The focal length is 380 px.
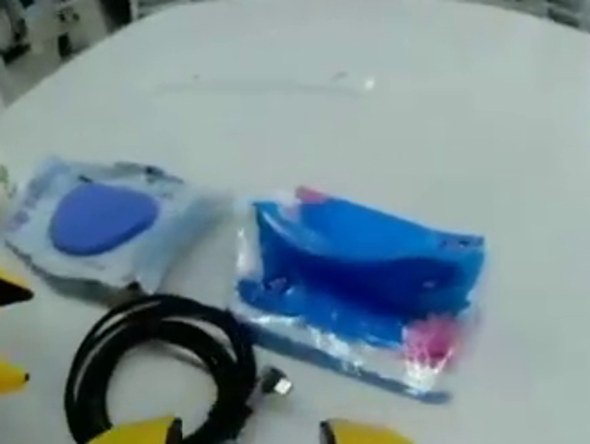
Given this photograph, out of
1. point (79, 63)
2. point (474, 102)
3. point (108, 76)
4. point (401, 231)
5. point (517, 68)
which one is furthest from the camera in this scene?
point (79, 63)

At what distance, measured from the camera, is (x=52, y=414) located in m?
0.170

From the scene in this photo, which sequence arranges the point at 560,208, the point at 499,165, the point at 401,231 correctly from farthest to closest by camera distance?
1. the point at 499,165
2. the point at 560,208
3. the point at 401,231

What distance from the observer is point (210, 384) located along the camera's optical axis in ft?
0.599

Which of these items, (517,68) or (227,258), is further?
(517,68)

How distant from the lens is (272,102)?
1.300 ft

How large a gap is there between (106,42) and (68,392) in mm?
937

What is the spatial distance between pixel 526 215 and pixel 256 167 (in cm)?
21.9

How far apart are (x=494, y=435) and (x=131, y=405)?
0.192 metres

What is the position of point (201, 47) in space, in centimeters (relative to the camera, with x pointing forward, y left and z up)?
(59.6, 15.3, 30.6)

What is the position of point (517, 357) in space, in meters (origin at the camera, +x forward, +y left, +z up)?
(0.173, -0.125, -0.069)

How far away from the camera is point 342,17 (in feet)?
2.090

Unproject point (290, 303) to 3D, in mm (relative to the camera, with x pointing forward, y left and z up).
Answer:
(203, 2, -44)

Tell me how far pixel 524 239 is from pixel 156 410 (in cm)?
25.6

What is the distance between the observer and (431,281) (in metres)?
0.178

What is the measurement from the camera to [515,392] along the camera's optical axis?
15.9cm

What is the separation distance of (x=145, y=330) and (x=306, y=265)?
0.098 metres

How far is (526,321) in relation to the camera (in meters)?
0.187

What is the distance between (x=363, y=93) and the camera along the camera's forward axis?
0.391 meters

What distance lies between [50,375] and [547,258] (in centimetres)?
33.5

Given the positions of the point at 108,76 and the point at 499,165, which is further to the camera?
the point at 108,76

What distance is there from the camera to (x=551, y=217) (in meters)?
0.240

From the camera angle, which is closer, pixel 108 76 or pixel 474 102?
pixel 474 102
